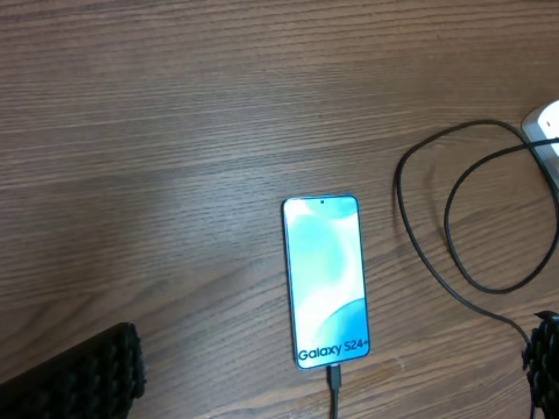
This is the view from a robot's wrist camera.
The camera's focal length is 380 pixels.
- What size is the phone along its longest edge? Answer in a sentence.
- The physical length of the phone comes to roughly 15.7 cm.
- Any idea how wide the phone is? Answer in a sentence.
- Edge to edge, the phone spans 7.4 cm.
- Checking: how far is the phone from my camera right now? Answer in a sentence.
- The phone has a depth from the camera of 35.9 cm.
